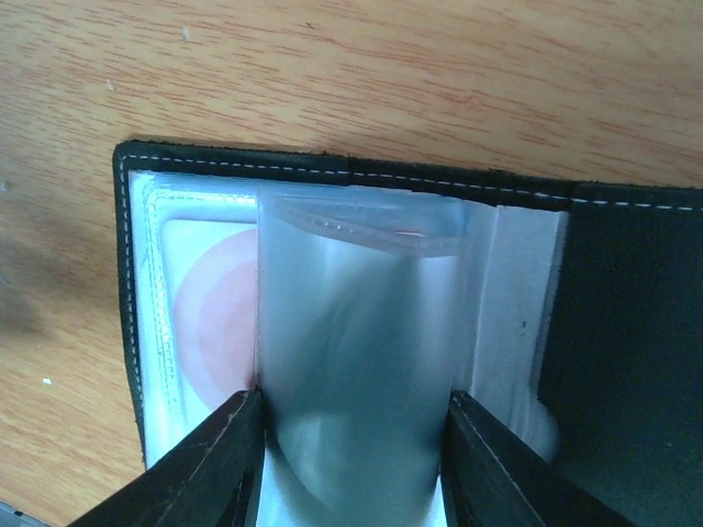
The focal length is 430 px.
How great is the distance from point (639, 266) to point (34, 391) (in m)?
0.171

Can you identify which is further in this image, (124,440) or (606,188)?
(124,440)

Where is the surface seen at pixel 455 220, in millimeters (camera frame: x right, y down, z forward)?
(20, -8, 81)

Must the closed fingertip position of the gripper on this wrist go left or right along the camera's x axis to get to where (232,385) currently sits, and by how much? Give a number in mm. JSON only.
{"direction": "left", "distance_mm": 27}

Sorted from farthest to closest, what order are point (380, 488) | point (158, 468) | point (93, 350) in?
point (93, 350)
point (380, 488)
point (158, 468)

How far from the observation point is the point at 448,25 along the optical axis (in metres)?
0.078

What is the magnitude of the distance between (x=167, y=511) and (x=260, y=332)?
0.043 m

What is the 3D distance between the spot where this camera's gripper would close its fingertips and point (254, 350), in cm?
2.5

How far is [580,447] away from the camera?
0.092 m

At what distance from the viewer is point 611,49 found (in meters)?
0.072

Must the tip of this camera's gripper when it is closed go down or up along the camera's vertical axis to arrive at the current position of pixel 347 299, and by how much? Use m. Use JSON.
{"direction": "up", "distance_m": 0.027}

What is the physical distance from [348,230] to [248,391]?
43 millimetres

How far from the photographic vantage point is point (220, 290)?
95 millimetres

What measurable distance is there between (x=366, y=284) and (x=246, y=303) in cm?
3.3

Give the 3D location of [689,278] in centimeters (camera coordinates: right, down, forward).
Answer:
(6.2, 0.3, 7.7)

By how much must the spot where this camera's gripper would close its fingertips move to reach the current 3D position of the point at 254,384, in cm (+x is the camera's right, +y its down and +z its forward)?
(-2.2, -0.6, 0.2)

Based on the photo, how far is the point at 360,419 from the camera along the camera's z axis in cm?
7.9

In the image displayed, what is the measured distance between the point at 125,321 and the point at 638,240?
0.115 metres

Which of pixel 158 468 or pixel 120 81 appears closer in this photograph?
pixel 158 468

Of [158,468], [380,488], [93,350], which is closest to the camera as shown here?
[158,468]

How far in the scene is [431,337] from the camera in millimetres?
78

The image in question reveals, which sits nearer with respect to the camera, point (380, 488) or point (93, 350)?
point (380, 488)

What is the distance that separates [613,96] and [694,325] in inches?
1.76

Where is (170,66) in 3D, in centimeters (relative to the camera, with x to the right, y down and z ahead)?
(-3.9, -4.3, 9.4)

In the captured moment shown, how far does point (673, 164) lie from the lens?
0.245 feet

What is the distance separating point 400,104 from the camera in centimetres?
8.4

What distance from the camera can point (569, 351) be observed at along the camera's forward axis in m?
0.087
